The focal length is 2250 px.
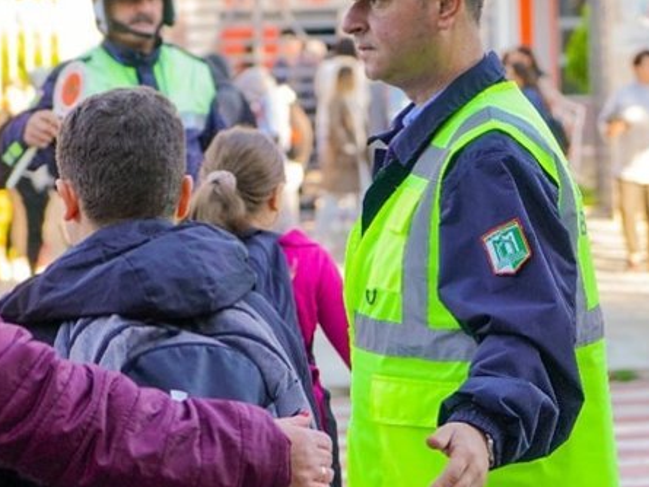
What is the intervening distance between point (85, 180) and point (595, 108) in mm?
21146

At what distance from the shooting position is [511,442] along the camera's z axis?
357 cm

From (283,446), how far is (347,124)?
15.9 metres

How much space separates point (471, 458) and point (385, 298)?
0.53 m

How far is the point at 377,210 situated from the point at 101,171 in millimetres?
690

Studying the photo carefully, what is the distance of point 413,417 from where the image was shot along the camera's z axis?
389 centimetres

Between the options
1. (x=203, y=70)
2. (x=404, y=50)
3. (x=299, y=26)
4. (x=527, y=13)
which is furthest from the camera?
(x=527, y=13)

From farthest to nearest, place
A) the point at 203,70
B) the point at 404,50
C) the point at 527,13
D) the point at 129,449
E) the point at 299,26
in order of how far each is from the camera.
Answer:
the point at 527,13, the point at 299,26, the point at 203,70, the point at 404,50, the point at 129,449

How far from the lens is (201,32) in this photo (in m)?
24.3

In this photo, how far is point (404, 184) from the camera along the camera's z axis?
13.0 ft

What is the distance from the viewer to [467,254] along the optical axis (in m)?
3.73

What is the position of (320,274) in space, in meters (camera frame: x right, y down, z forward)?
(-0.01, 0.09, 6.70)

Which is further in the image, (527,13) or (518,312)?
(527,13)

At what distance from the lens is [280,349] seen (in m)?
3.51

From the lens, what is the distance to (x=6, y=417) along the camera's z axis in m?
3.24

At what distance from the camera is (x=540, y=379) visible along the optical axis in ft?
11.9

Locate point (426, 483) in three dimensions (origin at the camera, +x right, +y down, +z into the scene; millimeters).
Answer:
(177, 415, 3903)

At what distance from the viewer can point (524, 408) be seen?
11.7ft

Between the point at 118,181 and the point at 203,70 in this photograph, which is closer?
the point at 118,181

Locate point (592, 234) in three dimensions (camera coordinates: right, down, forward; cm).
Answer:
(261, -9, 2190)

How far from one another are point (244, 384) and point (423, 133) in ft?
2.48

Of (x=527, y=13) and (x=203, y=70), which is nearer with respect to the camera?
(x=203, y=70)

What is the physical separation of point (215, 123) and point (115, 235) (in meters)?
4.31
